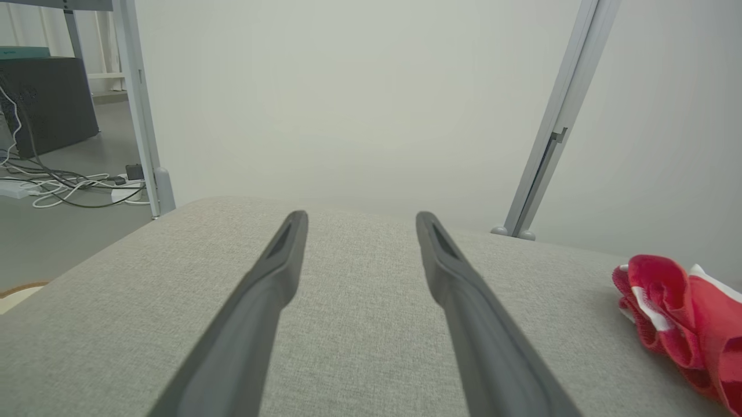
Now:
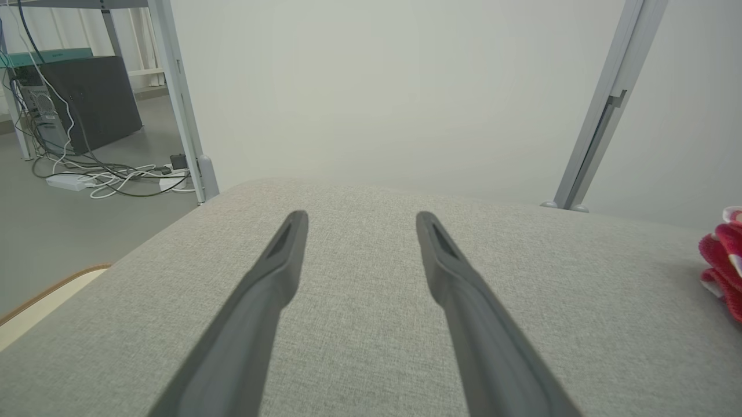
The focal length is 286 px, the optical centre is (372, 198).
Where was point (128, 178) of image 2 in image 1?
[78, 187]
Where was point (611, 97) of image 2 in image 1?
[554, 133]
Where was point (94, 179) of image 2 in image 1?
[38, 187]
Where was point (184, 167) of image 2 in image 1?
[140, 177]
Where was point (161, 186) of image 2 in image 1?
[113, 197]
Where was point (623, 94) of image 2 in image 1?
[564, 131]
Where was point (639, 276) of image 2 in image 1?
[565, 303]
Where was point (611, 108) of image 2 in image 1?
[554, 143]
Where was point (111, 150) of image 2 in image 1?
[61, 156]
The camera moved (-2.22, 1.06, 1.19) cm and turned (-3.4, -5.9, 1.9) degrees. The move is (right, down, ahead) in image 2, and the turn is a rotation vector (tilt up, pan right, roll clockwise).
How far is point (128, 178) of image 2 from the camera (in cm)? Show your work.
In image 1: (78, 187)
Lens distortion: too large to triangulate
Estimated depth ≈ 128.4 cm
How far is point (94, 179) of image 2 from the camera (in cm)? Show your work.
In image 1: (38, 187)
Lens distortion: too large to triangulate
Estimated depth ≈ 127.4 cm
